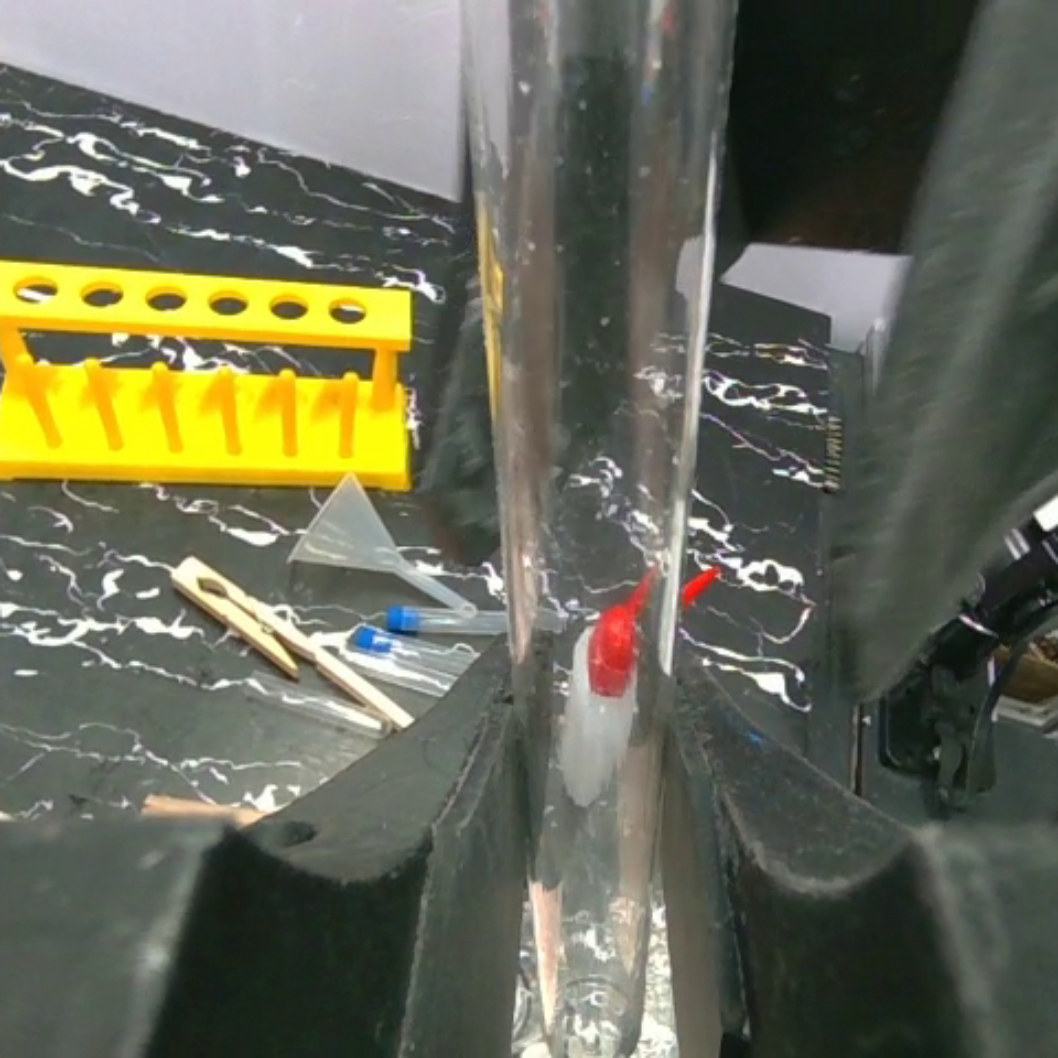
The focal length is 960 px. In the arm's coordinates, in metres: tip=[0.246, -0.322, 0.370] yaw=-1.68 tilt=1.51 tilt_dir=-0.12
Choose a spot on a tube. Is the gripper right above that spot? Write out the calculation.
Tube: pixel (594, 71)
Where the gripper would land: (419, 1028)
Gap right in the picture ≈ -0.022 m (measured parallel to the ground, though from here the point appears right of the landing spot)
Gap up in the picture ≈ -0.011 m (measured parallel to the ground, though from here the point appears above the landing spot)
Picture right, in the arm's axes = (cos(yaw), sin(yaw)) = (cos(-1.68), sin(-1.68)) = (-0.109, -0.994)
Picture up, in the arm's axes = (-sin(yaw), cos(yaw)) = (0.994, -0.109)
Move = gap right * picture right + gap up * picture up = -0.022 * (-0.109, -0.994) + (-0.011) * (0.994, -0.109) = (-0.009, 0.023) m
Target = tip + move = (0.246, -0.322) + (-0.009, 0.023) = (0.237, -0.299) m
Distance to move = sqrt((-0.009)^2 + 0.023^2) = 0.025 m
Lined up (within 0.02 m)? 0.025 >= 0.02, so no
